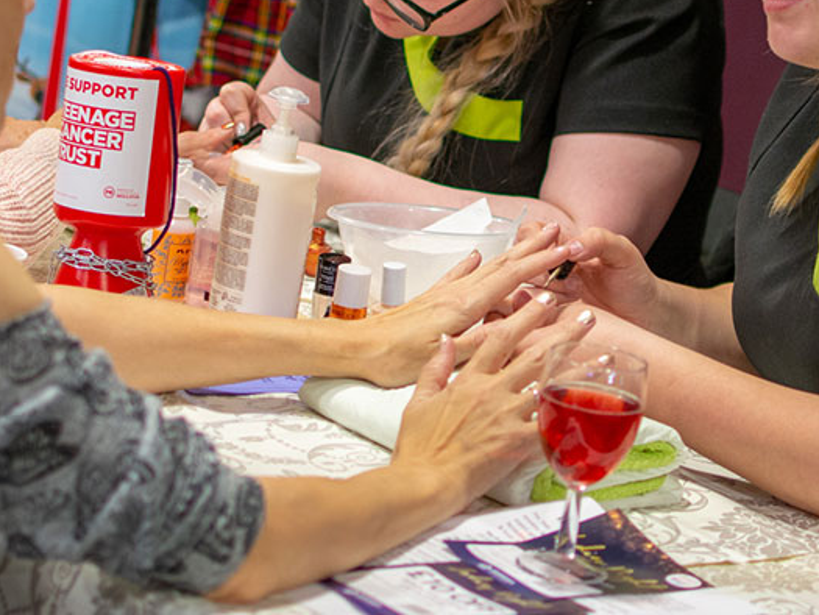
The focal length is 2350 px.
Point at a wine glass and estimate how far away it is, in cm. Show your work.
Position in the image: (584, 437)
Endpoints: (557, 581), (599, 344)
Size in the image = √((599 - 557)² + (581 - 344)²) = 241 px
Actual size ≈ 17.0 cm
Depth = focal length · actual size / size in the image = 2350 · 17.0 / 241 = 165.8 cm
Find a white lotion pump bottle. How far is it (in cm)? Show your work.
Position in the image: (267, 220)
Endpoints: (251, 312), (287, 88)
Size in the image = √((287 - 251)² + (312 - 88)²) = 227 px
Actual size ≈ 19.1 cm
Depth = focal length · actual size / size in the image = 2350 · 19.1 / 227 = 197.7 cm
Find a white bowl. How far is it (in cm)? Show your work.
Position in the image: (412, 241)
Endpoints: (342, 234), (509, 248)
Size in the image = √((509 - 342)² + (248 - 234)²) = 168 px
Actual size ≈ 14.8 cm
Depth = focal length · actual size / size in the image = 2350 · 14.8 / 168 = 207.0 cm
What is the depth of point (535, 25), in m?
2.515
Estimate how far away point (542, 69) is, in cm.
254.5
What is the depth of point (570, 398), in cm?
164.9
